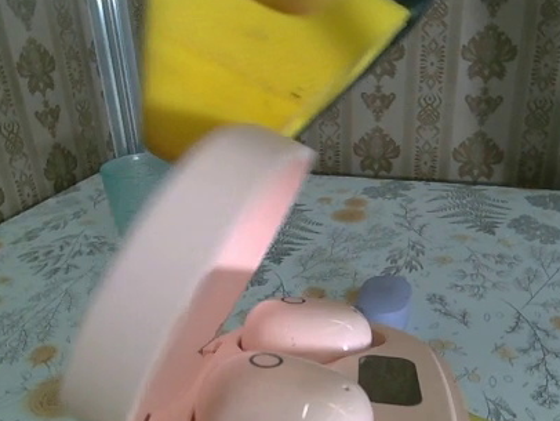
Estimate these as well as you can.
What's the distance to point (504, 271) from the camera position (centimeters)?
48.5 centimeters
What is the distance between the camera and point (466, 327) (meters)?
0.407 meters
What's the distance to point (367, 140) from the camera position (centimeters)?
78.1 centimeters
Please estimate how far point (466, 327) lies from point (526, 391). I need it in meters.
0.077 meters
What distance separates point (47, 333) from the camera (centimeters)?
43.2 centimeters
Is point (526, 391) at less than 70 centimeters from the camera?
Yes
